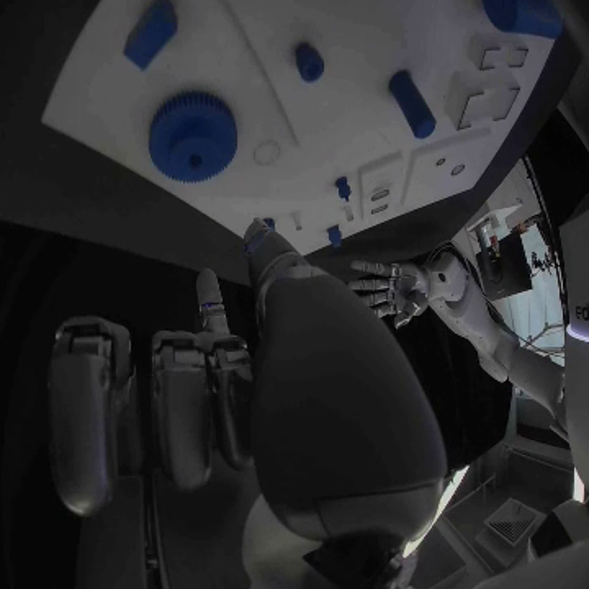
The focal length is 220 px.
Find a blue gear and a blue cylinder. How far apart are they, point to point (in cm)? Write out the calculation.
Blue gear: at (195, 134), depth ≈ 11.3 cm
Blue cylinder: at (404, 90), depth ≈ 9.6 cm
Offset across the image ≈ 13.4 cm
Depth offset = 11.3 - 9.6 = 1.7 cm
Total distance = sqrt(offset across the image^2 + depth offset^2) = sqrt(13.4^2 + 1.7^2) = 13.5 cm
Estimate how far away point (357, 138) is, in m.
0.161
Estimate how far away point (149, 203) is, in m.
0.180
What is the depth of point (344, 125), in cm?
13.9
